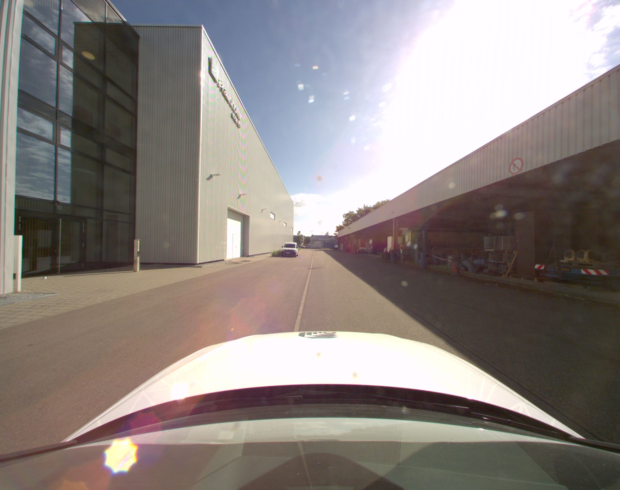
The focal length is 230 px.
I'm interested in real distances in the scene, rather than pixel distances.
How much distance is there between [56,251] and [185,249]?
5.25 metres

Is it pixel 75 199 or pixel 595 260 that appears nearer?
pixel 595 260

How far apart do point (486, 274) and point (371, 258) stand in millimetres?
13768

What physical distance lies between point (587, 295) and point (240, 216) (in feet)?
77.1

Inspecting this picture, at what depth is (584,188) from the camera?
13634mm

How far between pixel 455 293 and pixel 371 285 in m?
2.63

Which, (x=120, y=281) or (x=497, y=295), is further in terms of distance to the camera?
(x=120, y=281)

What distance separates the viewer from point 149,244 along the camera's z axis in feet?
46.1

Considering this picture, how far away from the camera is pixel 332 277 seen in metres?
10.8

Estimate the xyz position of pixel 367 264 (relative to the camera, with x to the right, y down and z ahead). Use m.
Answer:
(3.99, 1.54, 17.28)

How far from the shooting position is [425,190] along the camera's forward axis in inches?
600

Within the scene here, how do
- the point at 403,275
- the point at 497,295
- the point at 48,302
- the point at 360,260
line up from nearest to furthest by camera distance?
1. the point at 48,302
2. the point at 497,295
3. the point at 403,275
4. the point at 360,260

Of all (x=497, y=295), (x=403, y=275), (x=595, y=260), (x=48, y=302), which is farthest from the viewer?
(x=403, y=275)

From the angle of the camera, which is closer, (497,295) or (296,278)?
(497,295)

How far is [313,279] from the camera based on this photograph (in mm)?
10391

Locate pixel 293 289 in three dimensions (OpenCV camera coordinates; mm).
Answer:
(-703, 1549, 7955)

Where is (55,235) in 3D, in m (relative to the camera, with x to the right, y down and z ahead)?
(-10.88, -0.32, 9.76)

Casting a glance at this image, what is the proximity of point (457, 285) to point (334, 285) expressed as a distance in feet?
14.5

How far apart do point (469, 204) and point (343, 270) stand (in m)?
14.8

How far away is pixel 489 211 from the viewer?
21264 mm

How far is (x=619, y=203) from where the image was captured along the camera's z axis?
45.0 feet

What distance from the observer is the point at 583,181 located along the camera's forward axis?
42.2 ft

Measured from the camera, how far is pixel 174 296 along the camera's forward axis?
20.5 feet
